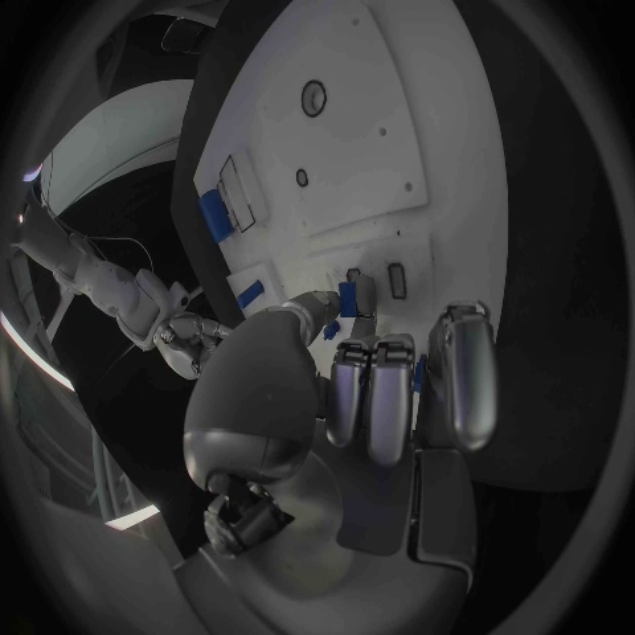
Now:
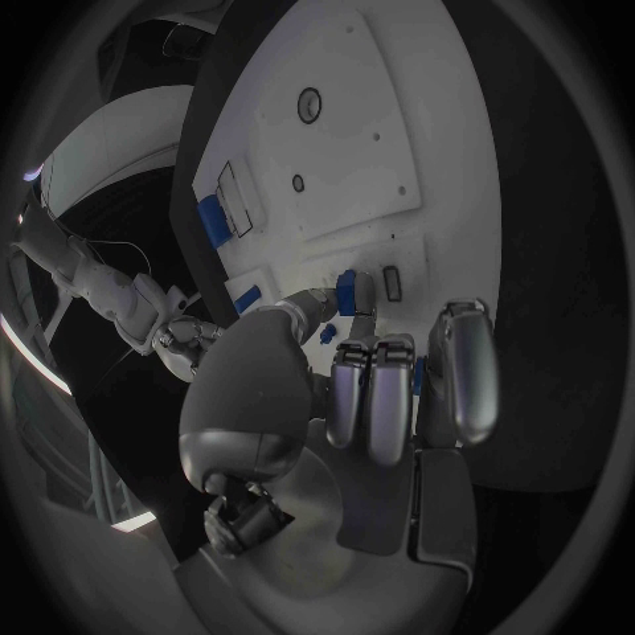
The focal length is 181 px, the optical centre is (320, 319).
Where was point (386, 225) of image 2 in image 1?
[392, 222]
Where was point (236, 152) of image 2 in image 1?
[238, 146]
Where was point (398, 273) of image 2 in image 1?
[404, 270]
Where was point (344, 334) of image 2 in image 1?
[346, 331]
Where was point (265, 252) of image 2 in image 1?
[268, 247]
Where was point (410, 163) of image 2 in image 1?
[417, 160]
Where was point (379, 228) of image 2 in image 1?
[384, 224]
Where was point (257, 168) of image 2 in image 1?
[259, 163]
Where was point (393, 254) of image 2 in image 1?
[398, 251]
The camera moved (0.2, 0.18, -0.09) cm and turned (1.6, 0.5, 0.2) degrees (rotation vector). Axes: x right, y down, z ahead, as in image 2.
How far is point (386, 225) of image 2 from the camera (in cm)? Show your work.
Match in image 1: (392, 222)
Lens distortion: too large to triangulate
Depth ≈ 11.9 cm
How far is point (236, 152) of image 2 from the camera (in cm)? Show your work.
Match in image 1: (238, 146)
Lens distortion: too large to triangulate
Depth ≈ 16.7 cm
